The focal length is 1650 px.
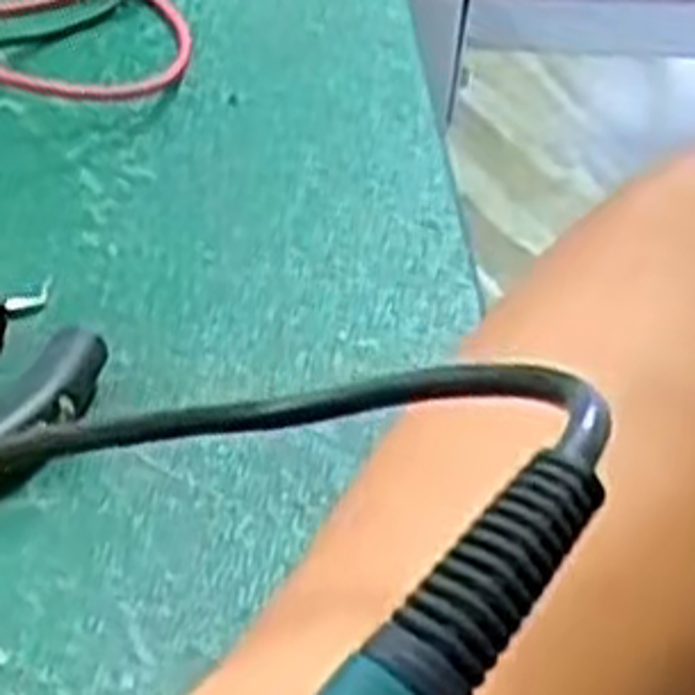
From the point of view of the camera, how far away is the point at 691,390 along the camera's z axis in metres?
0.312

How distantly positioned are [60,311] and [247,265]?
0.185 ft

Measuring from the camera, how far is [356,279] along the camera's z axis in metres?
0.448

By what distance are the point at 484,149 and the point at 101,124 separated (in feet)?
5.361

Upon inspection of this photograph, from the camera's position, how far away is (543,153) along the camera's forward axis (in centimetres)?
209.7

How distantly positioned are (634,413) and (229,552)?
0.097m

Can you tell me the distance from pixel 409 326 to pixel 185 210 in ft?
0.262

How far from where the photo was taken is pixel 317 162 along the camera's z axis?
1.624ft

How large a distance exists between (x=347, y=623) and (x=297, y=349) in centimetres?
16.8

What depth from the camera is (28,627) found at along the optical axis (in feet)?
1.096

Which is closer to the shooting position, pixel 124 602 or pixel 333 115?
pixel 124 602

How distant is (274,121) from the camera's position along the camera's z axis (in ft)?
1.686

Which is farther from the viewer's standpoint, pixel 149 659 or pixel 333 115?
pixel 333 115

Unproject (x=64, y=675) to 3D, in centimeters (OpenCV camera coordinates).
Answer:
(-5.6, 6.4, 32.6)

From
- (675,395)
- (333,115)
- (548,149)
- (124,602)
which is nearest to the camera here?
(675,395)

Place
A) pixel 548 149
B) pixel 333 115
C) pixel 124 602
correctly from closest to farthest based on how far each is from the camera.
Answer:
pixel 124 602
pixel 333 115
pixel 548 149

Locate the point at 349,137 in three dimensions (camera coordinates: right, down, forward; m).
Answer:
(0.001, -0.065, 0.513)

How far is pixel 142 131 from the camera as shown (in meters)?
0.498

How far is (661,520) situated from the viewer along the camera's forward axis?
294 mm

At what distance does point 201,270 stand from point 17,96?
0.103m

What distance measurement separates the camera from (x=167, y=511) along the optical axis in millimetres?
361

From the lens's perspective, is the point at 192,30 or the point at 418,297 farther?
the point at 192,30

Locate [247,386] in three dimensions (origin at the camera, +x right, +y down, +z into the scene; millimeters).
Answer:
(-25, 10, 412)
